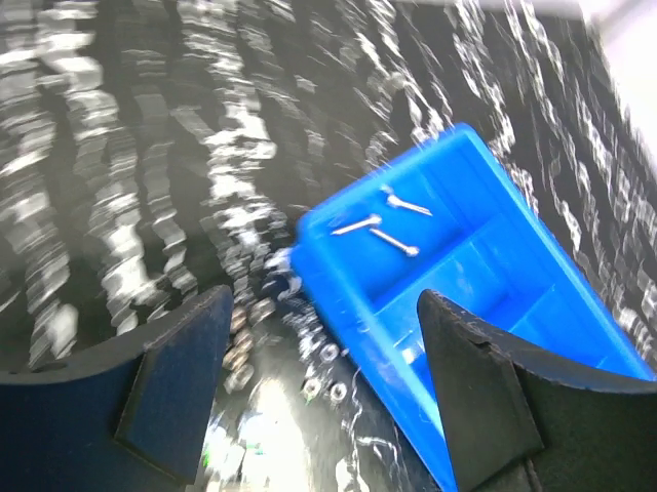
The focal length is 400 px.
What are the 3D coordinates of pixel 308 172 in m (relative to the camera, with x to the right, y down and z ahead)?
(-0.022, -0.077, 0.402)

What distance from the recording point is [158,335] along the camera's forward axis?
0.095m

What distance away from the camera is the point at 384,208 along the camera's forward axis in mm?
411

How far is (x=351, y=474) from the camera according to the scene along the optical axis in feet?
1.095

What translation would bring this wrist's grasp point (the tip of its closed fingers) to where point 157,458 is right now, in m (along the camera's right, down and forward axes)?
(-0.037, 0.027, -0.061)

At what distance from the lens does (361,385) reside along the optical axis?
14.09 inches

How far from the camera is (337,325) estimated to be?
1.149 ft

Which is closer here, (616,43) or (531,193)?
(531,193)

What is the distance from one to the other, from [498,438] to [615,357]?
36.2 cm

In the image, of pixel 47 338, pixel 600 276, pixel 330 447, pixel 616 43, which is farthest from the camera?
pixel 616 43

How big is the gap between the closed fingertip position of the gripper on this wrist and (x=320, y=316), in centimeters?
21.9

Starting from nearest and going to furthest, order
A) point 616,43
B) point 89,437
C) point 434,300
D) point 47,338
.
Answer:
point 89,437, point 434,300, point 47,338, point 616,43

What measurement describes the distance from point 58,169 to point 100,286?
0.106m

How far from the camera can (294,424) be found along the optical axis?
331 millimetres

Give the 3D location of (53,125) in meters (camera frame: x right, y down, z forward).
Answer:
(-0.236, -0.106, 0.338)

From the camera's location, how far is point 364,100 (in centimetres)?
45.2

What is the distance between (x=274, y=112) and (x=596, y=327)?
1.216 ft

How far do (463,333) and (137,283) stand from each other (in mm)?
292

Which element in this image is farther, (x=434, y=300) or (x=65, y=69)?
(x=65, y=69)

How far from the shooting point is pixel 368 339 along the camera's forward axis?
0.316m

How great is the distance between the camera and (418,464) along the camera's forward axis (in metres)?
0.354

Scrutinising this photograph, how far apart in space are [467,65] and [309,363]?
1.422ft

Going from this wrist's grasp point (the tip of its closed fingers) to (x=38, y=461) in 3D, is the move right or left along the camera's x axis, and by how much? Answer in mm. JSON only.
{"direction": "left", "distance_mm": 40}

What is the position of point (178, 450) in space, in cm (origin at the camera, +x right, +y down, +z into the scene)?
(-3.9, 5.1, 10.1)

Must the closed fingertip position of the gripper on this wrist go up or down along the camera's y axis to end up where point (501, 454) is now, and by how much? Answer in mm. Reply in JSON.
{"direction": "down", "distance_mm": 23}

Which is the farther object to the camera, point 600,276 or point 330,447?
point 600,276

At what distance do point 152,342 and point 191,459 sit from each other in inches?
1.69
